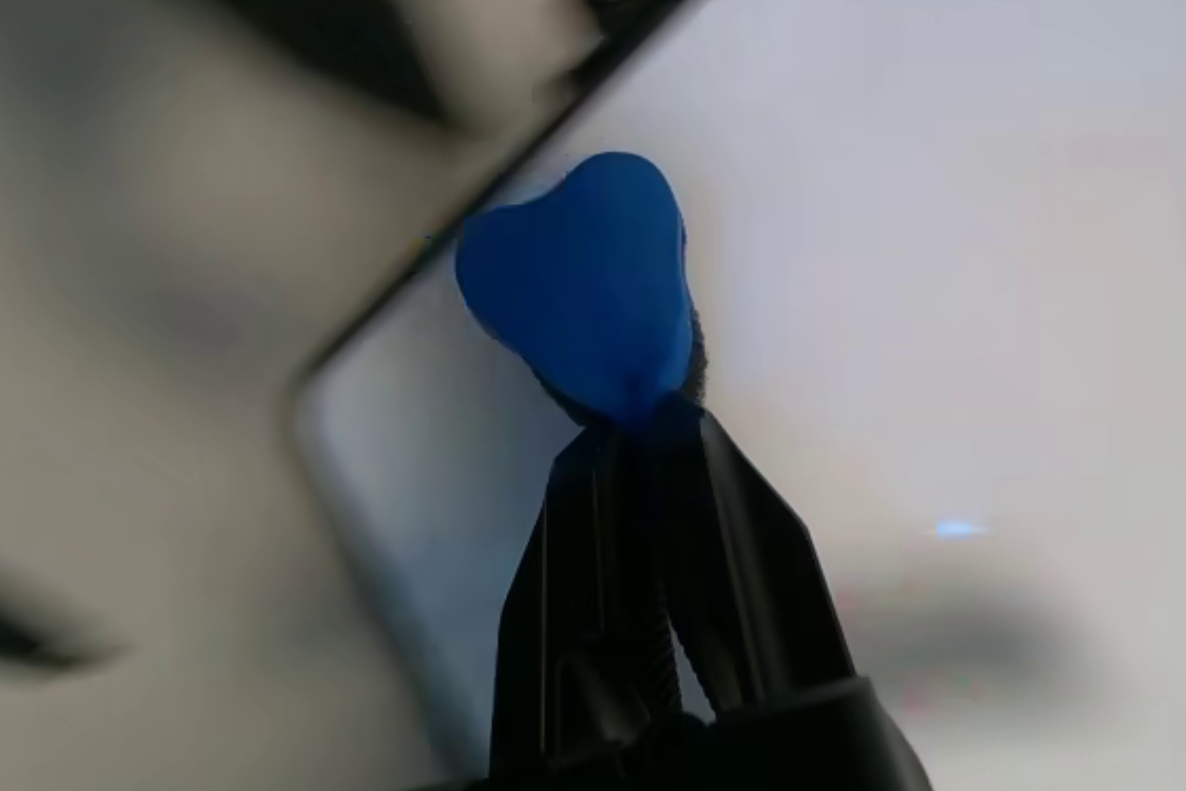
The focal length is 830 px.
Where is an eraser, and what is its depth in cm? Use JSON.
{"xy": [581, 290], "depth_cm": 12.7}
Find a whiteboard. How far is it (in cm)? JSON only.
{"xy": [1014, 290], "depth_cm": 15.4}
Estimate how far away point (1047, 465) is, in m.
0.15
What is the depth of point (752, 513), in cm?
9.6
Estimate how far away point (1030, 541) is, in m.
0.15
